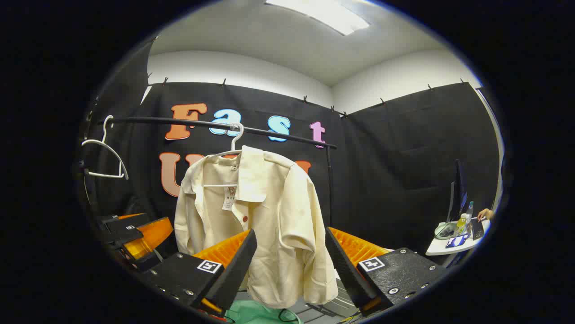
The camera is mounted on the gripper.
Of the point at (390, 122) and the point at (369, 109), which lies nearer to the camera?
Weighing the point at (390, 122) against the point at (369, 109) for camera distance, the nearer is the point at (390, 122).
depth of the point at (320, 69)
The picture puts the point at (320, 69) at a depth of 7.1 ft.
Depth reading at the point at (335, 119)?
The distance between the camera and the point at (335, 119) comes out to 5.2 ft.
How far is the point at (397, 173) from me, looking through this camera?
The camera is separated from the point at (397, 173) by 3.4 ft.
